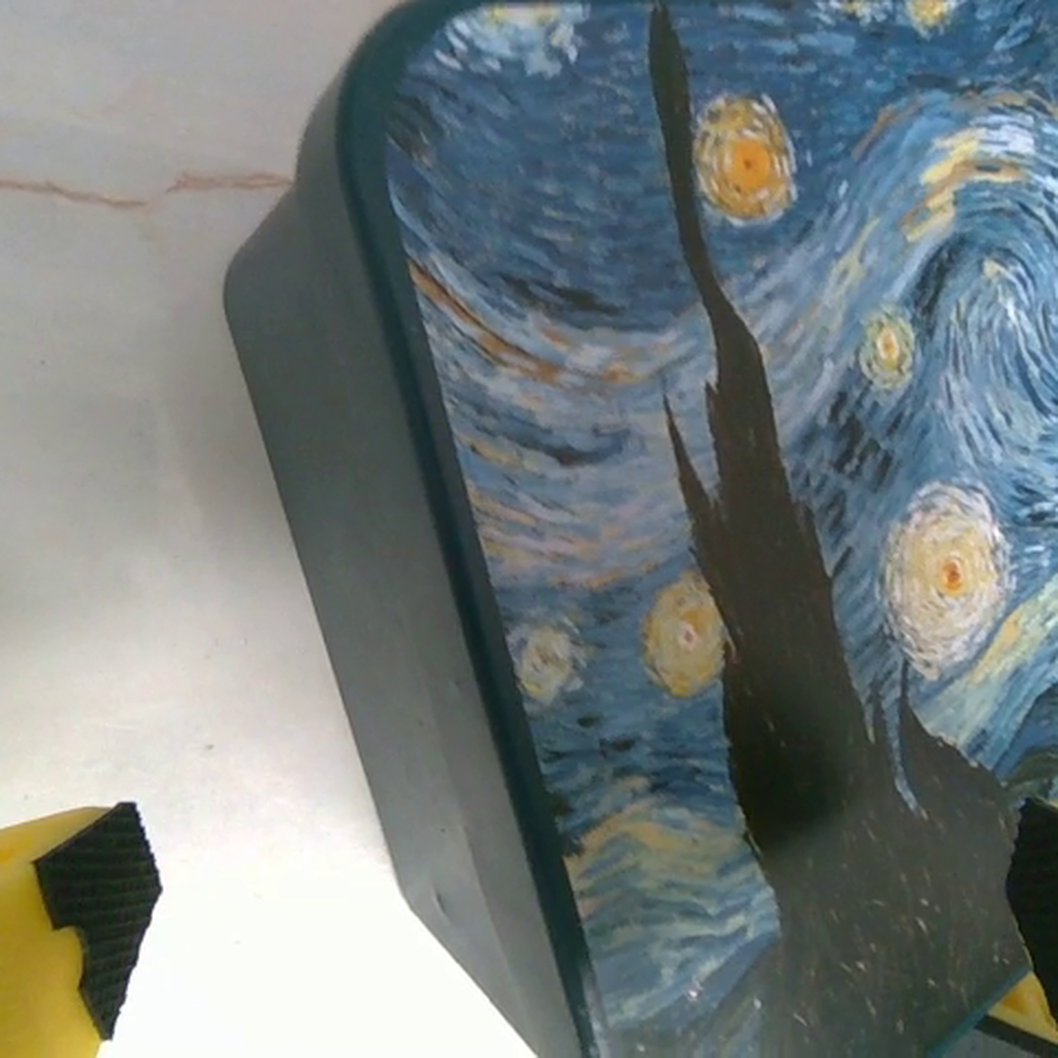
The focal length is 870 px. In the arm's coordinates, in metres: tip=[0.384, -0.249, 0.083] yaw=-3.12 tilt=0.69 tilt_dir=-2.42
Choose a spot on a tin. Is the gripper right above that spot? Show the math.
Tin: at (847, 441)
Where the gripper would land: (575, 850)
Gap right in the picture: about 0.029 m
Gap up in the picture: about 0.044 m
Picture right, in the arm's axes = (cos(yaw), sin(yaw)) = (cos(-3.12), sin(-3.12)) = (-1.000, -0.022)
Picture up, in the arm's axes = (-sin(yaw), cos(yaw)) = (0.022, -1.000)
Move = gap right * picture right + gap up * picture up = 0.029 * (-1.000, -0.022) + 0.044 * (0.022, -1.000) = (-0.028, -0.045) m
New position = tip + move = (0.384, -0.249) + (-0.028, -0.045) = (0.356, -0.294) m
Distance to move = sqrt((-0.028)^2 + (-0.045)^2) = 0.053 m
Lined up (within 0.02 m)? 0.053 >= 0.02, so no
